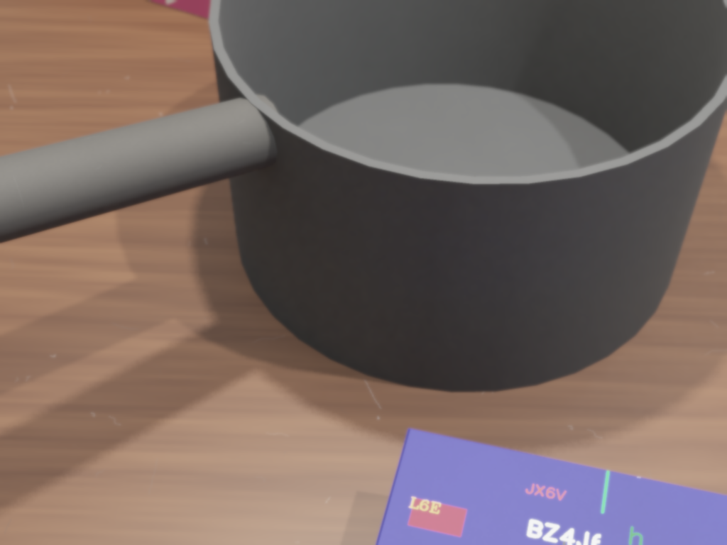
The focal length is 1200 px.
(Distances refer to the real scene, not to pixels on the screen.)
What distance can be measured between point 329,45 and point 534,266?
0.162 m

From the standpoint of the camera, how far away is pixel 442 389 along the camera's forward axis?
0.398 m

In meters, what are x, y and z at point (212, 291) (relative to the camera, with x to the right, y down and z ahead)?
(-0.054, 0.007, 0.429)

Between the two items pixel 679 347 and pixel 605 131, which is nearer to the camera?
pixel 679 347

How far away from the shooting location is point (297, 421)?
39.0cm

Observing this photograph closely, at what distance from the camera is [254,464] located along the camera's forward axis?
1.240 ft

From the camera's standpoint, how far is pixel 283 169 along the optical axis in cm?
35.7

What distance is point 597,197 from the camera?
341mm

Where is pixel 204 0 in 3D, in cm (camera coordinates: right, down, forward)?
(-7.1, -12.2, 53.8)

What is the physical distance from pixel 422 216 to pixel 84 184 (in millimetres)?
93

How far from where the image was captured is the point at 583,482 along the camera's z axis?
1.086 feet

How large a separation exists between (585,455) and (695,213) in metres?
0.126

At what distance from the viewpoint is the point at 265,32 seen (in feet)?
1.444

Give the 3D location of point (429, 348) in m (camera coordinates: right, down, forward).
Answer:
(0.021, 0.024, 0.384)

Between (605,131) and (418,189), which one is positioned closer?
(418,189)

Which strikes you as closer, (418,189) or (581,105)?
(418,189)

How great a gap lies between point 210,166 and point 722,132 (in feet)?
0.807

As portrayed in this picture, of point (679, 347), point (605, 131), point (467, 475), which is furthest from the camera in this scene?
point (605, 131)

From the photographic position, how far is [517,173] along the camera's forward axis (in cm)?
46.9

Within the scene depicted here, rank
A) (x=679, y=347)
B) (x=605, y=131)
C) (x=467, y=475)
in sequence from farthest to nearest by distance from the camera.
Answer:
(x=605, y=131)
(x=679, y=347)
(x=467, y=475)

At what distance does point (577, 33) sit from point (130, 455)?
9.30 inches

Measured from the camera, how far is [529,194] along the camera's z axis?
33.2 centimetres

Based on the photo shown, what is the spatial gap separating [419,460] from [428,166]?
166 mm
